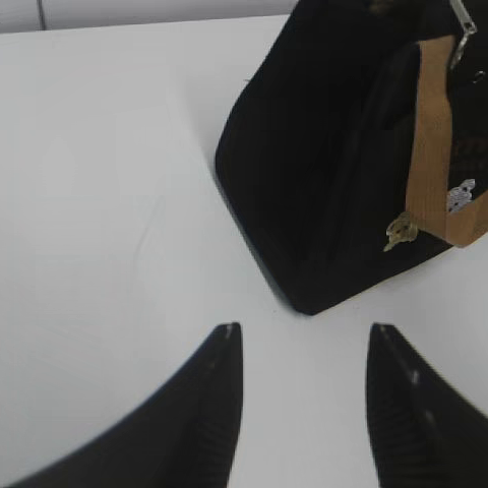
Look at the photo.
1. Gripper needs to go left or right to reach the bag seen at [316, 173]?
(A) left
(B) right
(B)
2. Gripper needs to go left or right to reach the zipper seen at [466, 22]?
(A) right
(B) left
(A)
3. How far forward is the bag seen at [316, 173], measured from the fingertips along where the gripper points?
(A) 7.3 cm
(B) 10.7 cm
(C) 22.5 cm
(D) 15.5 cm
(C)
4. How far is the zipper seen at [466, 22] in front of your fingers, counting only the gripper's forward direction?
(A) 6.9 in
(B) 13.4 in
(A)
